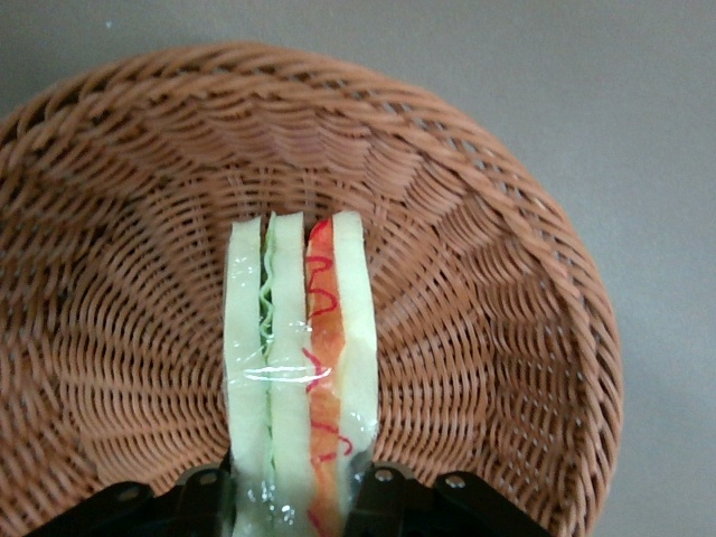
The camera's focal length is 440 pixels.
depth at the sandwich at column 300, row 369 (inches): 5
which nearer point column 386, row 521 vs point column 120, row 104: point column 386, row 521
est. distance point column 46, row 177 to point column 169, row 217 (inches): 2
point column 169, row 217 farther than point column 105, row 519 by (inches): 4
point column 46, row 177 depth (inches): 6
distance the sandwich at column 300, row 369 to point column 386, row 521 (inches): 2
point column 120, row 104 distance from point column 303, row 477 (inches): 5
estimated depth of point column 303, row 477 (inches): 5
